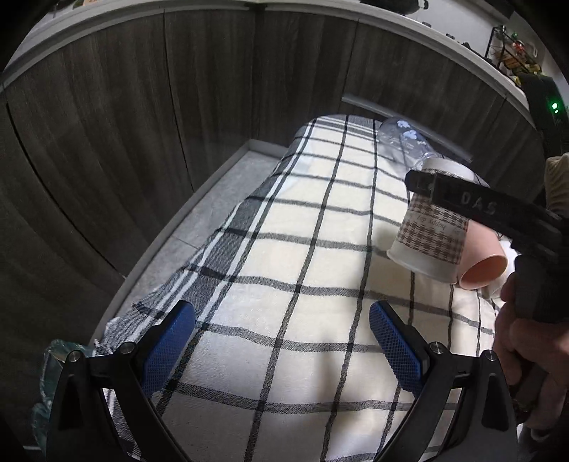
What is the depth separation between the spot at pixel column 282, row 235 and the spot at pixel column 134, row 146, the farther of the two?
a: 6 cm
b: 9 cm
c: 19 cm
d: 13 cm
c: 19 cm
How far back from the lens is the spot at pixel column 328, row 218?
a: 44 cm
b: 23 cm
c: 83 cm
b: 23 cm
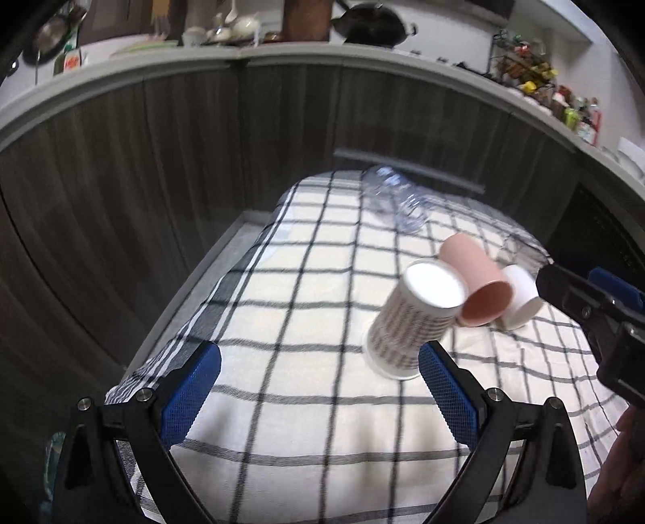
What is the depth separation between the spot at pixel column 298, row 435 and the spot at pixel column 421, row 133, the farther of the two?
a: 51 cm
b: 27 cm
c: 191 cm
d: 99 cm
a: 51 cm
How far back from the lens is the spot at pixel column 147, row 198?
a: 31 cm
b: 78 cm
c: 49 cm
c: 49 cm
